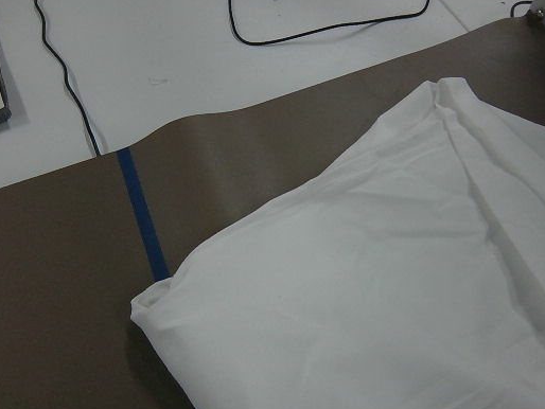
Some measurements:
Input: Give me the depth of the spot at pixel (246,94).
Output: 54.7 cm
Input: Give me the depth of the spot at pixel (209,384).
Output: 26.5 cm
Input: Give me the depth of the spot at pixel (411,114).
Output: 37.3 cm
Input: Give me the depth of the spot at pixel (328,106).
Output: 39.3 cm
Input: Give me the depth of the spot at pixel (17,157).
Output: 51.3 cm
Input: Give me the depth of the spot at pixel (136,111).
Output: 54.0 cm
